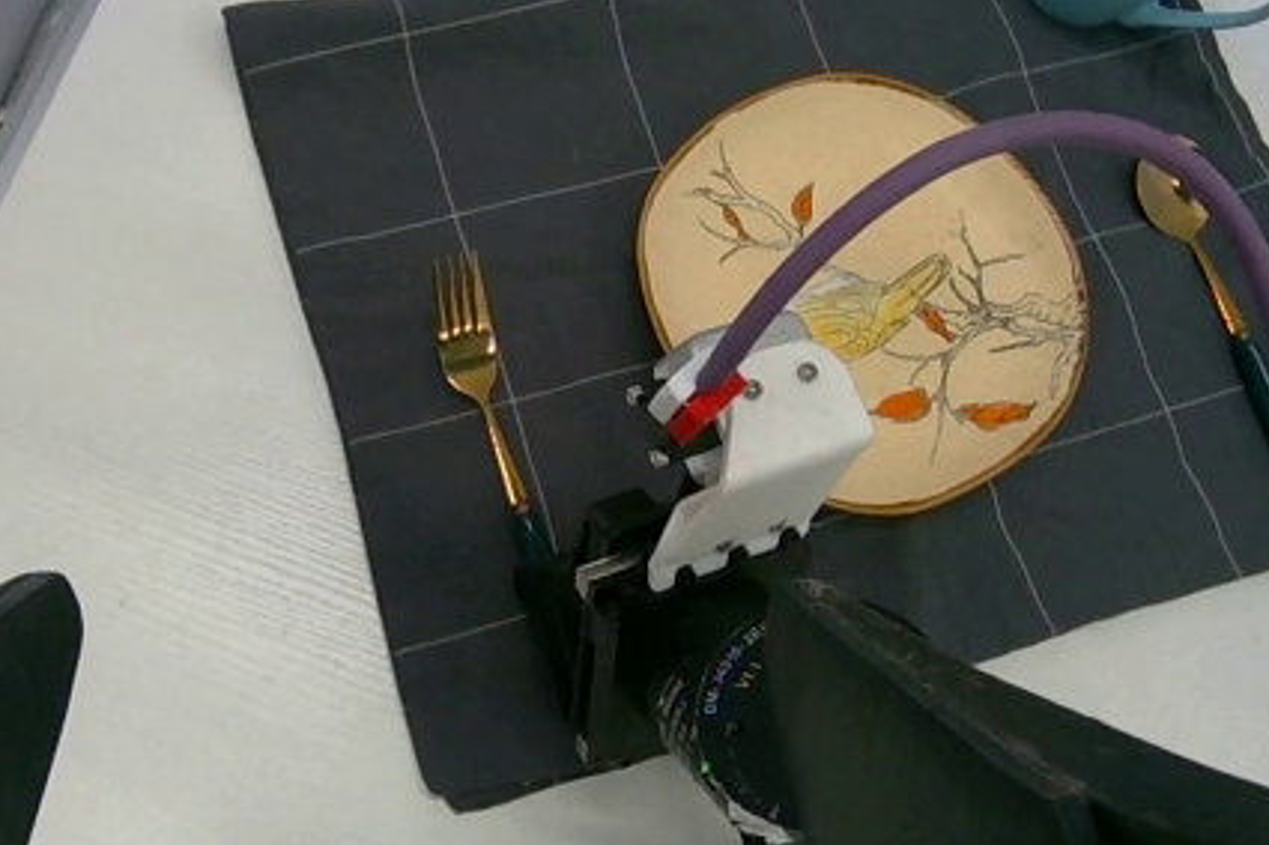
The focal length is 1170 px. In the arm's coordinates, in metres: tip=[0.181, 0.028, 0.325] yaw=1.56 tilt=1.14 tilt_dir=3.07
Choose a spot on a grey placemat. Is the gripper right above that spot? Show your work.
Grey placemat: at (494, 114)
Spot straight below the gripper: (358, 712)
Offset right in the picture ≈ 0.054 m
Offset up in the picture ≈ 0.263 m
Picture right, in the arm's axes = (cos(yaw), sin(yaw)) = (cos(1.56), sin(1.56)) = (0.011, 1.000)
Picture up, in the arm's axes = (-sin(yaw), cos(yaw)) = (-1.000, 0.011)
Move = offset right × picture right + offset up × picture up = 0.054 × (0.011, 1.000) + 0.263 × (-1.000, 0.011) = (-0.262, 0.057) m
New position = tip + move = (0.181, 0.028) + (-0.262, 0.057) = (-0.081, 0.085) m
Distance to move = √((-0.262)² + 0.057²) = 0.268 m
Lined up (within 0.02 m)? 0.268 ≥ 0.02, so no
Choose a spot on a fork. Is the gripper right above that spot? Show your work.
Fork: at (467, 341)
Spot straight below the gripper: (358, 712)
Offset right in the picture ≈ 0.041 m
Offset up in the picture ≈ 0.152 m
Picture right, in the arm's axes = (cos(yaw), sin(yaw)) = (cos(1.56), sin(1.56)) = (0.011, 1.000)
Picture up, in the arm's axes = (-sin(yaw), cos(yaw)) = (-1.000, 0.011)
Move = offset right × picture right + offset up × picture up = 0.041 × (0.011, 1.000) + 0.152 × (-1.000, 0.011) = (-0.152, 0.043) m
New position = tip + move = (0.181, 0.028) + (-0.152, 0.043) = (0.029, 0.071) m
Distance to move = √((-0.152)² + 0.043²) = 0.158 m
Lined up (within 0.02 m)? 0.158 ≥ 0.02, so no
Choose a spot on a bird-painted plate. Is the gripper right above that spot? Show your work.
Bird-painted plate: at (951, 309)
Spot straight below the gripper: (358, 712)
Offset right in the picture ≈ 0.257 m
Offset up in the picture ≈ 0.176 m
Picture right, in the arm's axes = (cos(yaw), sin(yaw)) = (cos(1.56), sin(1.56)) = (0.011, 1.000)
Picture up, in the arm's axes = (-sin(yaw), cos(yaw)) = (-1.000, 0.011)
Move = offset right × picture right + offset up × picture up = 0.257 × (0.011, 1.000) + 0.176 × (-1.000, 0.011) = (-0.173, 0.259) m
New position = tip + move = (0.181, 0.028) + (-0.173, 0.259) = (0.008, 0.287) m
Distance to move = √((-0.173)² + 0.259²) = 0.311 m
Lined up (within 0.02 m)? 0.311 ≥ 0.02, so no
